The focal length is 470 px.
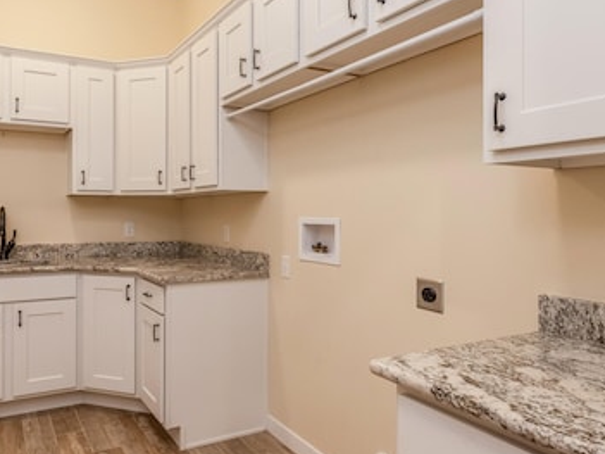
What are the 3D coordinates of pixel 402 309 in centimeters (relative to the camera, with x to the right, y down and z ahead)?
(38, 33, 194)

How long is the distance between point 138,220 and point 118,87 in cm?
105

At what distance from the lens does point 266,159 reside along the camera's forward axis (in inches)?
108

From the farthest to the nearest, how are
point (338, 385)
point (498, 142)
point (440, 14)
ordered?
point (338, 385), point (440, 14), point (498, 142)

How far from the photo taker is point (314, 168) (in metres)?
2.39

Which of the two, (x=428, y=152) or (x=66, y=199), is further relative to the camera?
(x=66, y=199)

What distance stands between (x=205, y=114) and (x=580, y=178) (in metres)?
1.90

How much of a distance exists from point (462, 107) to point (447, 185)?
0.89ft

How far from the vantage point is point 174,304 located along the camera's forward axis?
2.44 m

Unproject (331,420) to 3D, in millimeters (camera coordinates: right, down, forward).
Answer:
(121, 923, 2284)

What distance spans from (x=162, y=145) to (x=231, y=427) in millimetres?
1847

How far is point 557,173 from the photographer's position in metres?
1.45

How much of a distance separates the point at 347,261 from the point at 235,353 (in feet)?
3.04

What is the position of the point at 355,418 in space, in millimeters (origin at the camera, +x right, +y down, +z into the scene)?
(219, 854, 2149)

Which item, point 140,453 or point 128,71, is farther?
point 128,71

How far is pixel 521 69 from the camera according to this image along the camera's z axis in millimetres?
1171

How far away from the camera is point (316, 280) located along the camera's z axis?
93.7 inches

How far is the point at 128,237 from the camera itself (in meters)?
3.57

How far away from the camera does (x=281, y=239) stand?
2.61 metres

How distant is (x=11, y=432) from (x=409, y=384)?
2.56 meters

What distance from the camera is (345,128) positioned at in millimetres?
2194

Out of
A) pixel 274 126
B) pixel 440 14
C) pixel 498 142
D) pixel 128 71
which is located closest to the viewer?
pixel 498 142
